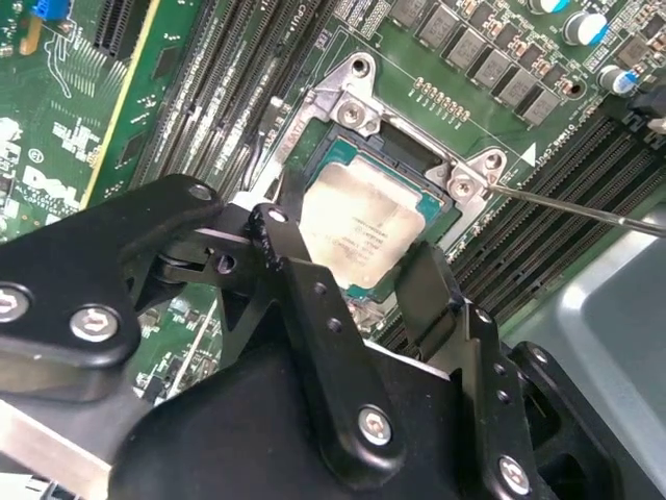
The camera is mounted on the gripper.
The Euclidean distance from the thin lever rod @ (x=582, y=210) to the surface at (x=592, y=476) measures 6.4 centimetres.
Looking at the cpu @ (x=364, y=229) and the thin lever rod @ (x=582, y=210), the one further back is the cpu.
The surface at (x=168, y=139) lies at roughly 14.2 centimetres from the camera.
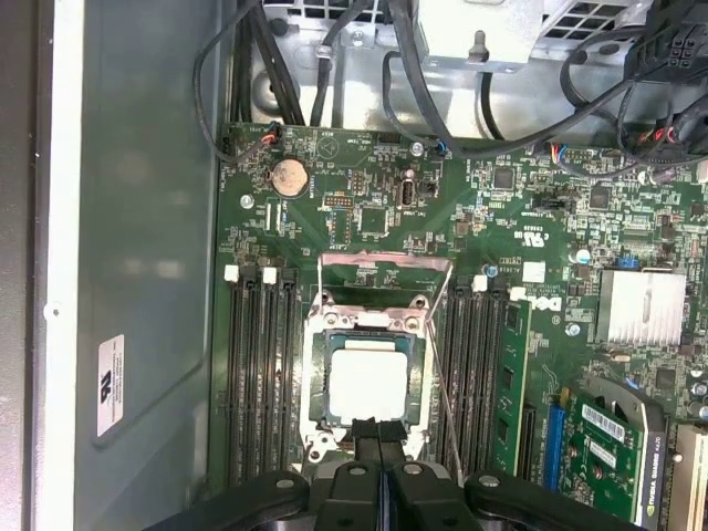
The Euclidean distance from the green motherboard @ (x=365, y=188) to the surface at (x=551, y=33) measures 14.2 centimetres.
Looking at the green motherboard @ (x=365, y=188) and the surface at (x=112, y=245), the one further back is the green motherboard @ (x=365, y=188).
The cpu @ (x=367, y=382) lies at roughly 25.2 centimetres from the camera.
